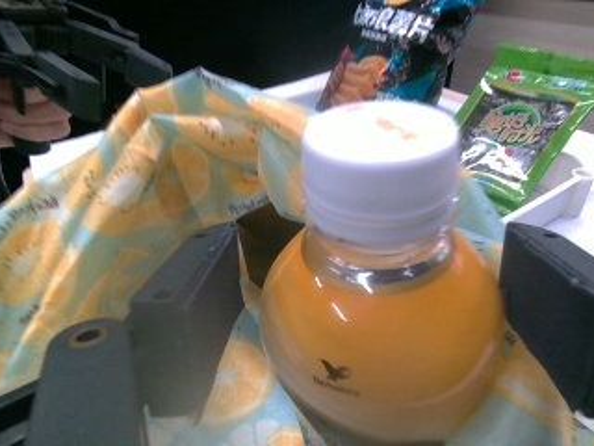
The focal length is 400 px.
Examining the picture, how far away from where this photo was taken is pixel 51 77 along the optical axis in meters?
0.23

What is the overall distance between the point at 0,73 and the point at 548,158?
371mm

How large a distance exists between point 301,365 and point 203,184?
0.17 metres

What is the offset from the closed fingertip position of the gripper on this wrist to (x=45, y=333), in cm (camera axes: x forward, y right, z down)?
(5.3, -11.6, 3.6)

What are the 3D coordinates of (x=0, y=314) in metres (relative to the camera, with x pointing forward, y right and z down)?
(0.185, -0.127, 0.040)

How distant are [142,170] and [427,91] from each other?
294 mm

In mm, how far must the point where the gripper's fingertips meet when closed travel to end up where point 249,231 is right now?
139

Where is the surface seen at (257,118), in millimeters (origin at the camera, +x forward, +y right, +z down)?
(186, -18, -48)

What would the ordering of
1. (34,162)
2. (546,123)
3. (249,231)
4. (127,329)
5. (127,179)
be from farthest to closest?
(34,162) > (546,123) > (249,231) > (127,179) > (127,329)

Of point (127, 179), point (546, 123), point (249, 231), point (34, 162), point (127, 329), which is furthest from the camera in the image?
point (34, 162)

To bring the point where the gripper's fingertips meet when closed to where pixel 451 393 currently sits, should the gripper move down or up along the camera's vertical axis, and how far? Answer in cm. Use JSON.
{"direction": "down", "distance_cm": 2.8}

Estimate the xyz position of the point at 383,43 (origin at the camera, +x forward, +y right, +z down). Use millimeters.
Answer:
(378, 83, -171)

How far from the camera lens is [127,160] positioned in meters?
0.19

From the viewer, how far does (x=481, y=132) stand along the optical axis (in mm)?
351

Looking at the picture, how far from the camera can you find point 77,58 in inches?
11.65

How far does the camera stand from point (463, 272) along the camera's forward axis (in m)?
0.08

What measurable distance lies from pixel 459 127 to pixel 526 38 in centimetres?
130.1

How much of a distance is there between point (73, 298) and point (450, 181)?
16.5 cm

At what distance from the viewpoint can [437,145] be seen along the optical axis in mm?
67

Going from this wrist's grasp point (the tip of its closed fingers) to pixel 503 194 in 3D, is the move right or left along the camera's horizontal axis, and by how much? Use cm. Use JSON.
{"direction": "right", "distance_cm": 14.6}

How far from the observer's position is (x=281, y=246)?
22.2 centimetres

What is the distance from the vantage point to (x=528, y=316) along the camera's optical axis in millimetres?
75

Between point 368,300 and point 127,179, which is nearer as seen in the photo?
point 368,300

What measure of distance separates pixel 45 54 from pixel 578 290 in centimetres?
27.3

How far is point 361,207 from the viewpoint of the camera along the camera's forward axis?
0.230ft

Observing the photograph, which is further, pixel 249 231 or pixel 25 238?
pixel 249 231

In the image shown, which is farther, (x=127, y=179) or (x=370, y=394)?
(x=127, y=179)
